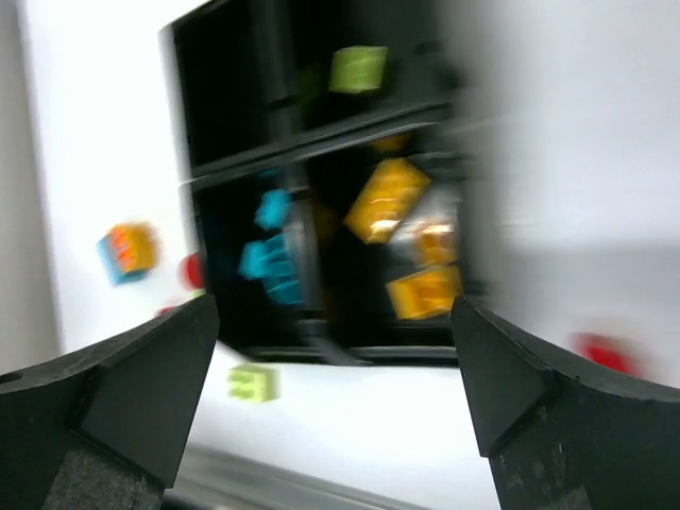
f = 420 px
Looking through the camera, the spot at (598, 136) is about 27.7 centimetres away.
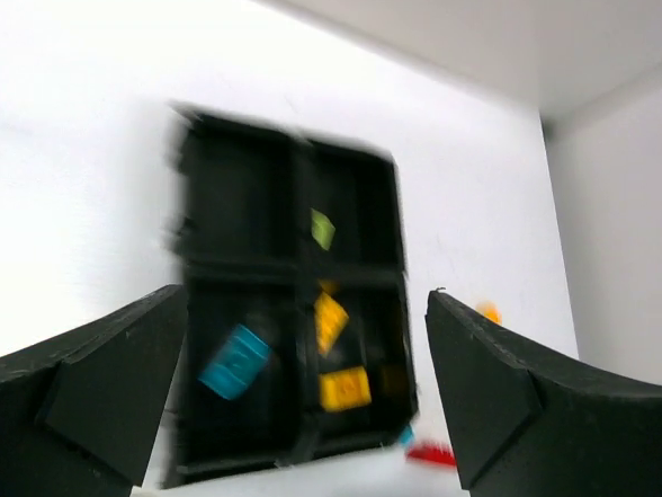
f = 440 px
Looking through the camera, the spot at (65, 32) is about 45.7 centimetres away.
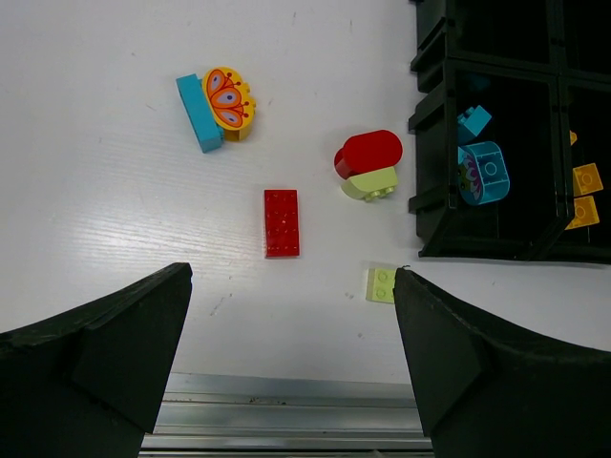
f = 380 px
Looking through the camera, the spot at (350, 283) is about 37.6 centimetres away.
